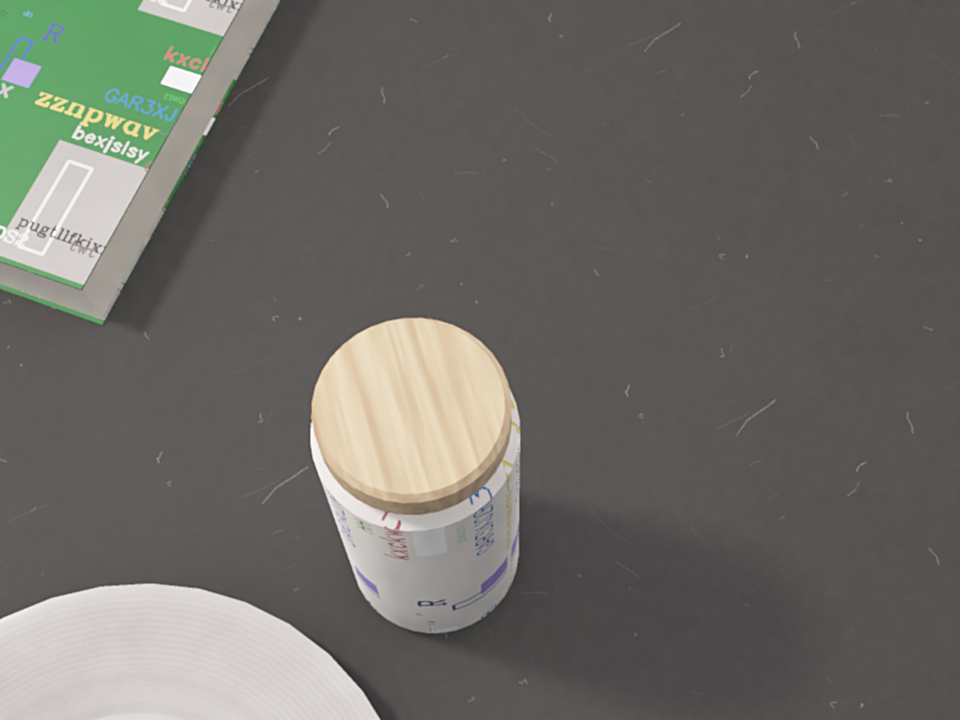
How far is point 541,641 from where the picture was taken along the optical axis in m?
0.538

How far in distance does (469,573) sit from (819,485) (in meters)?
0.164

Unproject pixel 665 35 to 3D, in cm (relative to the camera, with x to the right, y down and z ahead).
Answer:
(8.5, -15.0, 65.4)

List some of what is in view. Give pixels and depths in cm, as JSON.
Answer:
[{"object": "jar", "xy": [421, 470], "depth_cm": 40.8}]

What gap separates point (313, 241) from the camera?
0.612m

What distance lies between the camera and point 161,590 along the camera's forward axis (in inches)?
20.97

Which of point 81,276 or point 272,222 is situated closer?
point 81,276

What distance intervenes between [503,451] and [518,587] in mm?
143

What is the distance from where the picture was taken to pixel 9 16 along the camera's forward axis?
0.625 metres

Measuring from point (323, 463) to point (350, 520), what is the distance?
21 millimetres

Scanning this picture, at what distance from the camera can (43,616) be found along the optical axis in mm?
530

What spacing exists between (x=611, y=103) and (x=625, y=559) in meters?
0.212

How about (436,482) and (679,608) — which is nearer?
(436,482)

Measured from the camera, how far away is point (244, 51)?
2.131 ft

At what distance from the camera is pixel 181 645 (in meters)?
0.528

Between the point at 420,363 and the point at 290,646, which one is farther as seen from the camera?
the point at 290,646

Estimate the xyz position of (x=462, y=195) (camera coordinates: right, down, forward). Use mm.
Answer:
(-8, -72, 621)

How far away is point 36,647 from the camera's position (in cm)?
52.7
